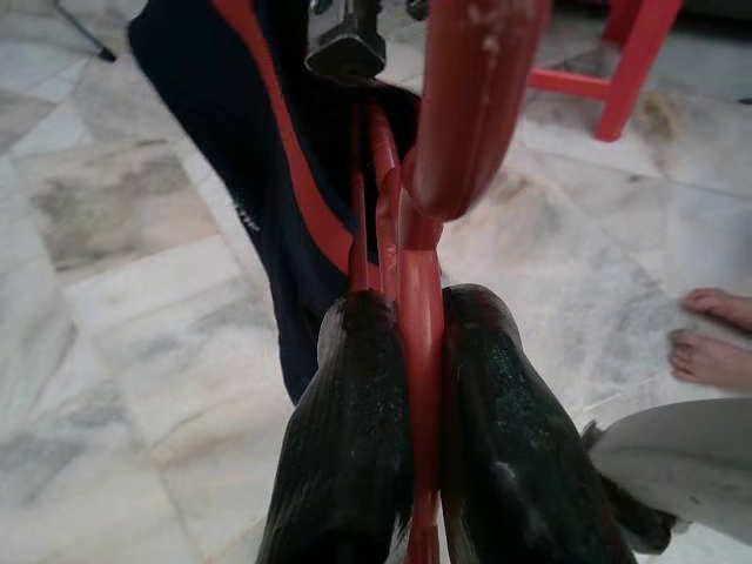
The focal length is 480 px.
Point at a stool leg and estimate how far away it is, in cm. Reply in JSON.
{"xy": [653, 22], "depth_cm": 85.1}
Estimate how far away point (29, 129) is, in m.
1.098
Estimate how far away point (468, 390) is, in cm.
6.4
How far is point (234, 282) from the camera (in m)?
0.924
